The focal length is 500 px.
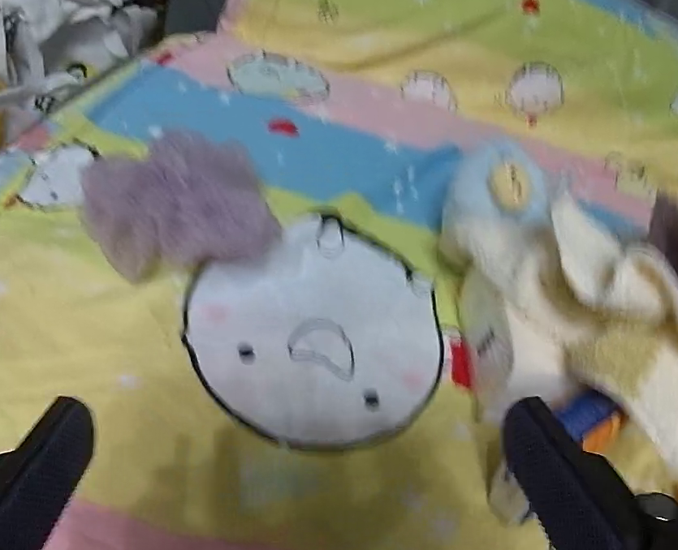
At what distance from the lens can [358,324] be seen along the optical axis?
278 mm

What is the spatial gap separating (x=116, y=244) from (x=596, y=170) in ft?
1.62

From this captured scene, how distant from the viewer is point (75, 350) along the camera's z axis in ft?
0.70

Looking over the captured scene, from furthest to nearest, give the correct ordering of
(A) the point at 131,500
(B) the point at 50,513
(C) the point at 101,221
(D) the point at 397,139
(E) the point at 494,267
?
(D) the point at 397,139, (E) the point at 494,267, (C) the point at 101,221, (A) the point at 131,500, (B) the point at 50,513

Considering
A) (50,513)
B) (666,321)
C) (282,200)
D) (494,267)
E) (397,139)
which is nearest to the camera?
(50,513)

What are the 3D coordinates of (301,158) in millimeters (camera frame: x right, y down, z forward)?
(-28, -88, 373)

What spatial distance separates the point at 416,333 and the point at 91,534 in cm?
20.0

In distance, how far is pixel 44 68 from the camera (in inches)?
18.78

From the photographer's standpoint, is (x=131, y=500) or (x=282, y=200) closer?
(x=131, y=500)

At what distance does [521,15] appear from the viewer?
502mm

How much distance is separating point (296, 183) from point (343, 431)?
0.610 feet

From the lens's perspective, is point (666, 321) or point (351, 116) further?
point (351, 116)

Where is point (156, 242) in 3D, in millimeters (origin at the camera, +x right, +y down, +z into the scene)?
(-89, -15, 233)

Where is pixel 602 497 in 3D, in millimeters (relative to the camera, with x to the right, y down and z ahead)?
(46, 39, 72)

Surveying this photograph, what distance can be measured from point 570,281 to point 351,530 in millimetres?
143

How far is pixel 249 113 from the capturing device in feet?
1.29

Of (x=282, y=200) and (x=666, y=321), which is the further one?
(x=282, y=200)

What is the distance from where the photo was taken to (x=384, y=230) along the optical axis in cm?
34.1

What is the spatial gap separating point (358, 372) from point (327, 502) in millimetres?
74

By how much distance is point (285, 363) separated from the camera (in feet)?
0.81

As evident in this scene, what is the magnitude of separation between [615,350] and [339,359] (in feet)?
0.46

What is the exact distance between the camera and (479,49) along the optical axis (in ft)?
1.72

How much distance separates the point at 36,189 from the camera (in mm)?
269
